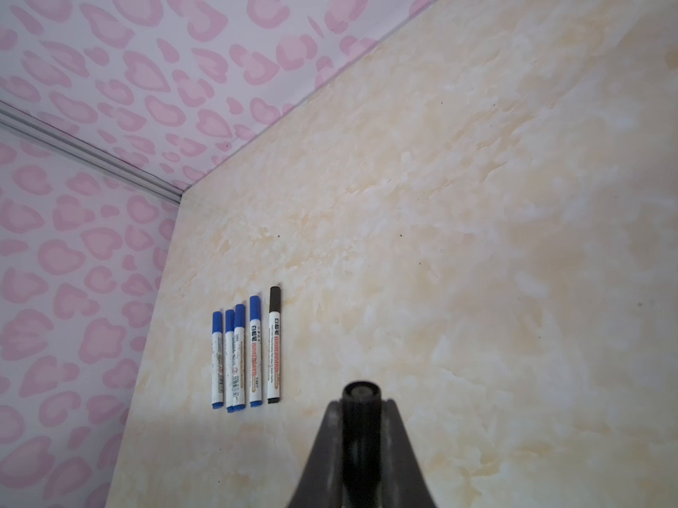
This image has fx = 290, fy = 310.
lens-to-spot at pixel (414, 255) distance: 28.6 cm.
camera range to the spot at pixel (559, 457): 17.4 cm.
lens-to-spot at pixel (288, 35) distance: 47.1 cm.
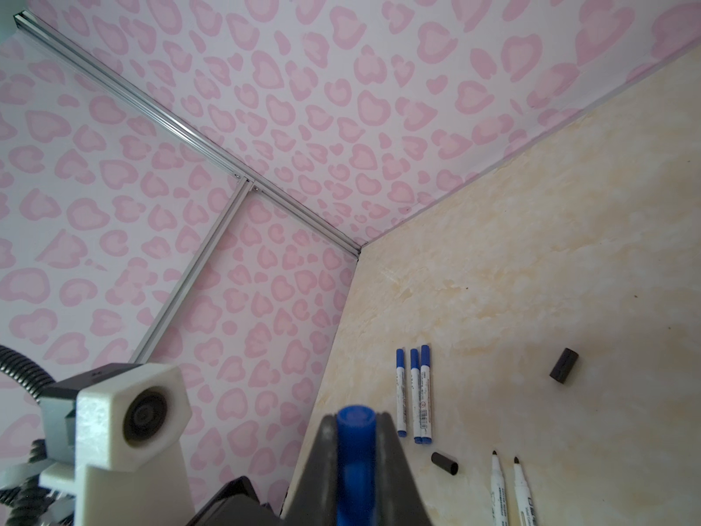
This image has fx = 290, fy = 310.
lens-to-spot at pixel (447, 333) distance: 47.8 cm.
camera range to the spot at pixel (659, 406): 24.7 cm.
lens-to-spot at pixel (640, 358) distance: 27.0 cm.
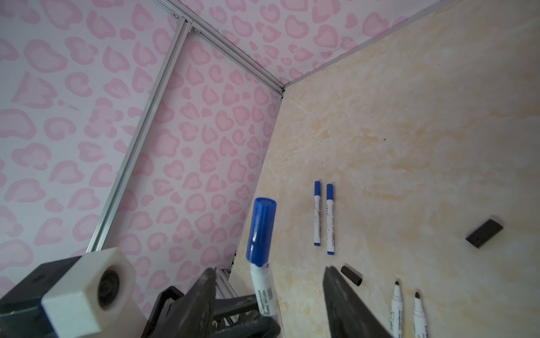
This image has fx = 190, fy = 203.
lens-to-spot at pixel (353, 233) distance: 35.5 cm.
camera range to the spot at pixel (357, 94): 45.3 cm.
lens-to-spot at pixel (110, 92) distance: 53.5 cm.
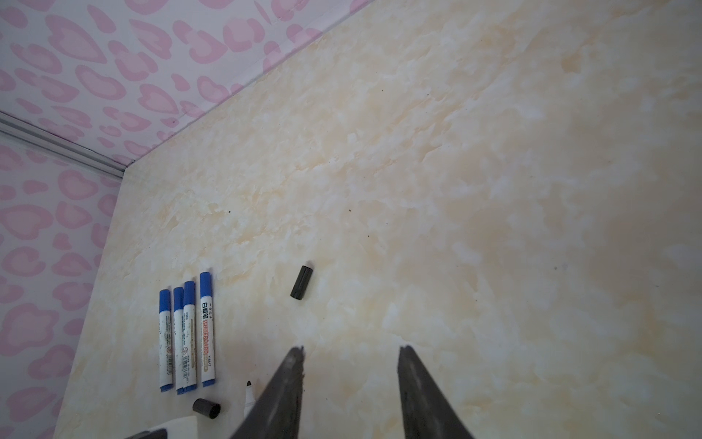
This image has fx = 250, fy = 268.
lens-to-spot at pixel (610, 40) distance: 21.4 cm.
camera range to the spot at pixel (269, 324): 29.3 cm.
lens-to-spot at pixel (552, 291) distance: 18.4 cm.
